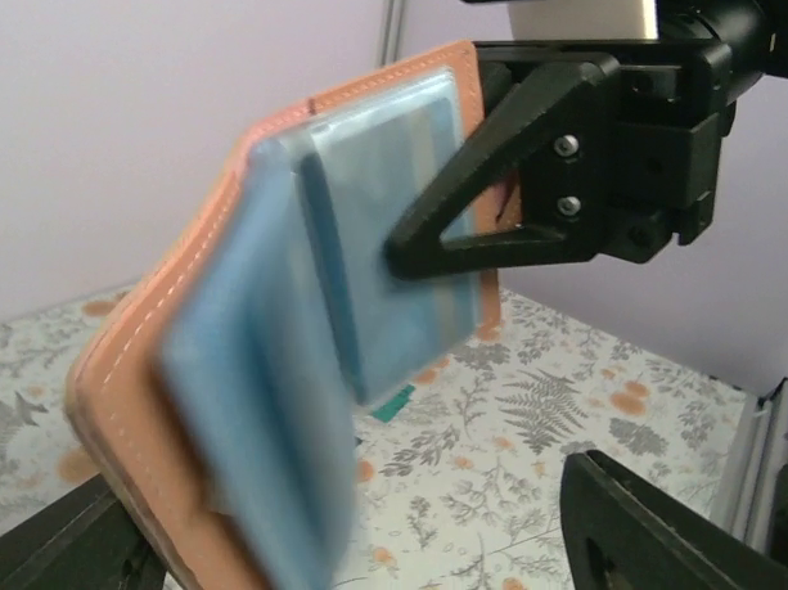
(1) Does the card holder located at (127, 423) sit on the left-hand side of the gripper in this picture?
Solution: yes
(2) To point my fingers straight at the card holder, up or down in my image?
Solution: up
